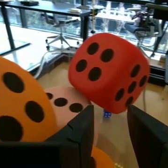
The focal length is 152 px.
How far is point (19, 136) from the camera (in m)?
0.090
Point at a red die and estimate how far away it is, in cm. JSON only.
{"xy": [108, 70], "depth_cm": 16.5}
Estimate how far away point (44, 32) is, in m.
3.439
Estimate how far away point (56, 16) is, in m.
2.499
